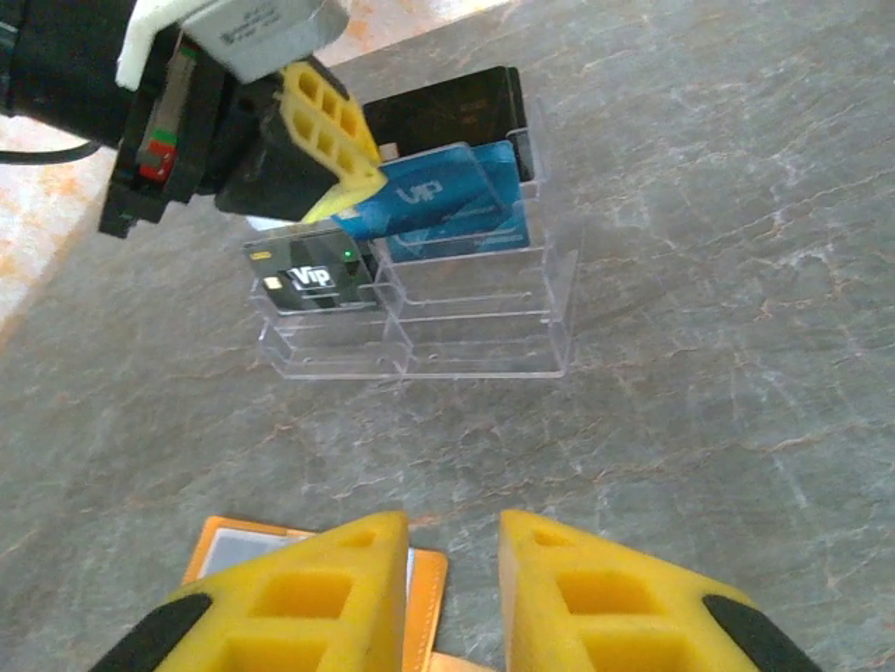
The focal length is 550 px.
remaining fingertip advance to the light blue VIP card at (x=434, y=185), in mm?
around 194 mm
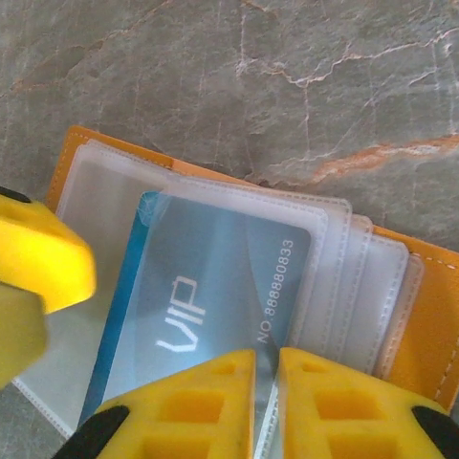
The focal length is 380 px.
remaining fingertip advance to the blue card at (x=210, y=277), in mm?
around 16 mm
